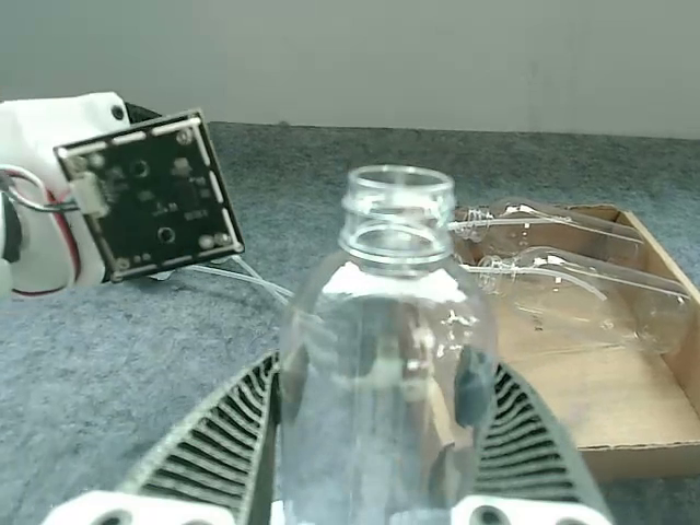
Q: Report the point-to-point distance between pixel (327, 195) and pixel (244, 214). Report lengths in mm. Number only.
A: 67
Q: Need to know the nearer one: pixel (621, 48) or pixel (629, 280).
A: pixel (629, 280)
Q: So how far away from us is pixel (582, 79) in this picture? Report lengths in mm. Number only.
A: 446
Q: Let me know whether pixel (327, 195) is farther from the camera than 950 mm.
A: No
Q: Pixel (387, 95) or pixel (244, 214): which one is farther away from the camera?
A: pixel (387, 95)
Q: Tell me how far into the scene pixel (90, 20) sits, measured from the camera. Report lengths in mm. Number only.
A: 401
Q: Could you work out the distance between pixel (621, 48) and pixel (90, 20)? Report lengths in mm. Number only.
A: 446
